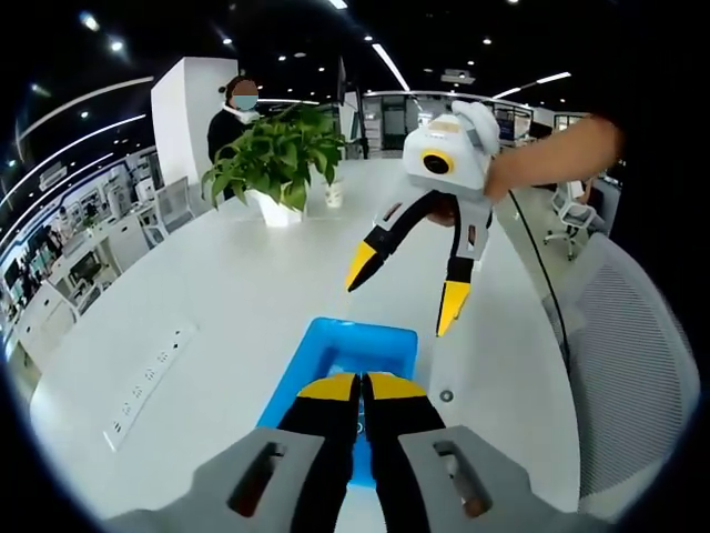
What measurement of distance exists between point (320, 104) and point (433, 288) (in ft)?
18.877

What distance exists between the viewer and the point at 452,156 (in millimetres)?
157

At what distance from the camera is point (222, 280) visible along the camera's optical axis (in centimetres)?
44.4

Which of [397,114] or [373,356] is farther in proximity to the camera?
[397,114]

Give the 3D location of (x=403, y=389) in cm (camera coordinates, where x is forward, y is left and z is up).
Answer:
(8.6, -1.8, -5.0)

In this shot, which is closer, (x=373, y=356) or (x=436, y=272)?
(x=373, y=356)

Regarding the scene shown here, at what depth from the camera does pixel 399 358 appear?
10.33 inches

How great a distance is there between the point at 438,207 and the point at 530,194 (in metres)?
4.547

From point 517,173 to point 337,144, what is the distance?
46.5 cm

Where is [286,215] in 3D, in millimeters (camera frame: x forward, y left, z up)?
(632, 205, 146)

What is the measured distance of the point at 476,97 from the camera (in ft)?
13.286

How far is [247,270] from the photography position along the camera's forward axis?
467 millimetres

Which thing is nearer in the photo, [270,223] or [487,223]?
[487,223]

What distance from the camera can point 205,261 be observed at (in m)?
0.524

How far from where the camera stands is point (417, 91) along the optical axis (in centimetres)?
447.0

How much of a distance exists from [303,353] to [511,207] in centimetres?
355.9

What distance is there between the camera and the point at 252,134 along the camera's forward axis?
527mm
